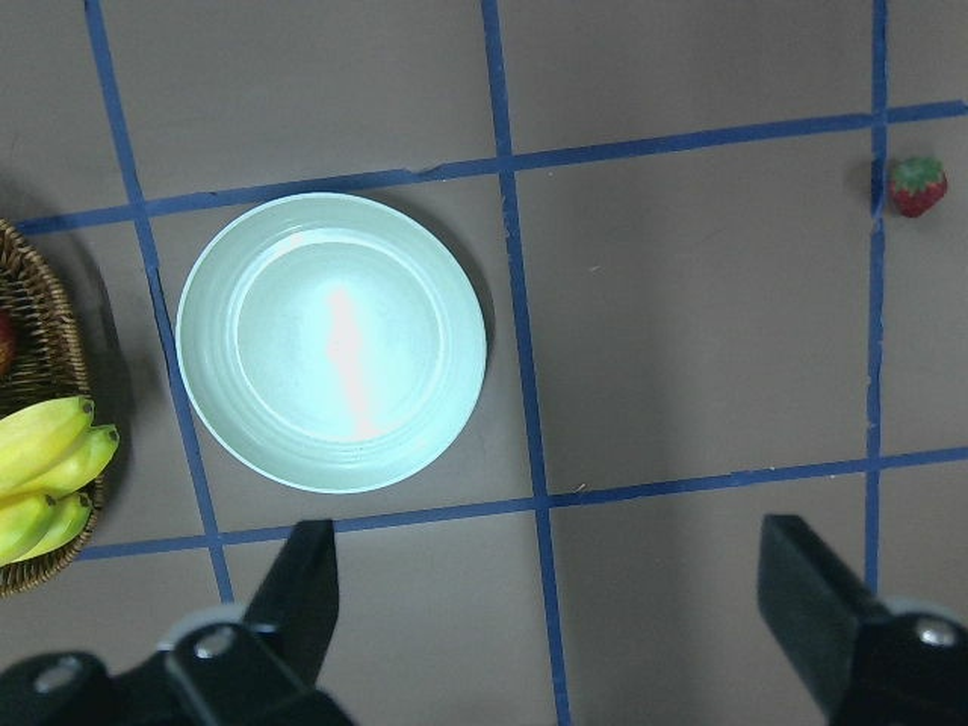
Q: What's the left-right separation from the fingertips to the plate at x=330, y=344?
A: 5.1 inches to the left.
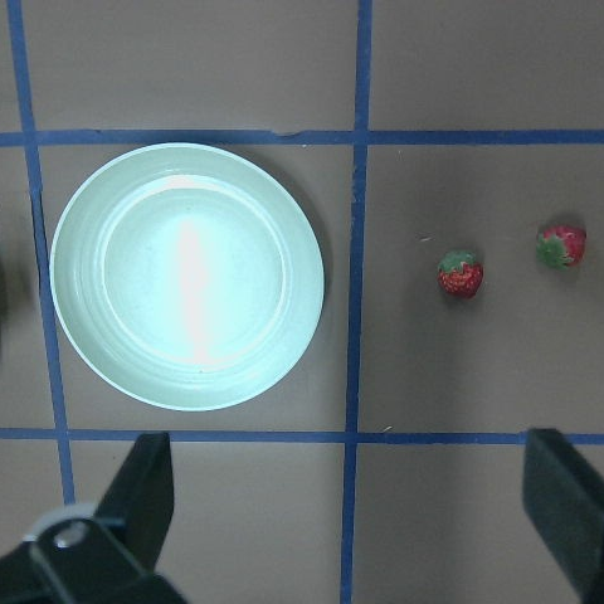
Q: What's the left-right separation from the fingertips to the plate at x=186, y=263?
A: 4.2 inches to the left.
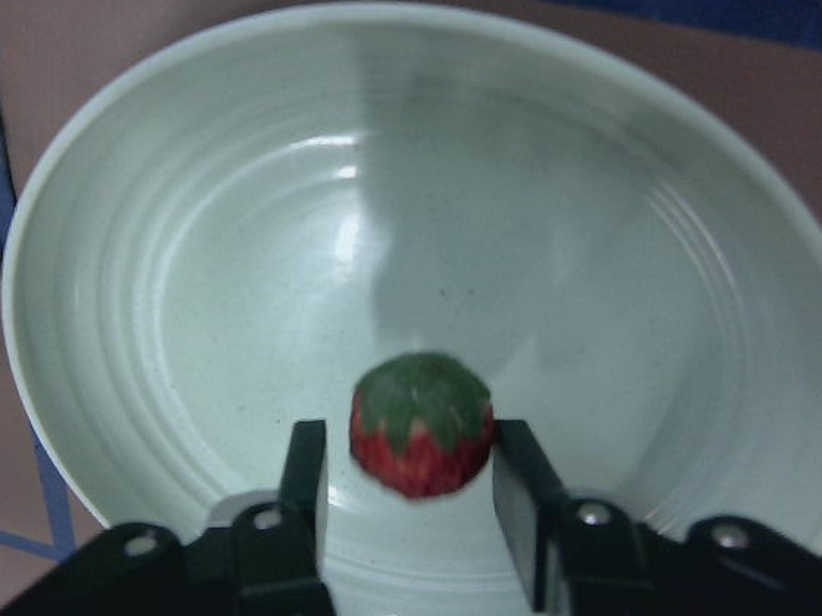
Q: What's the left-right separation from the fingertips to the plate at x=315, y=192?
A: 0.9 inches to the left.
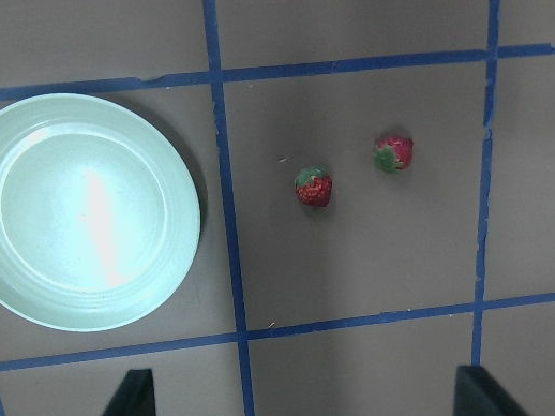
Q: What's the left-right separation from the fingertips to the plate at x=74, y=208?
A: 7.1 inches to the left.
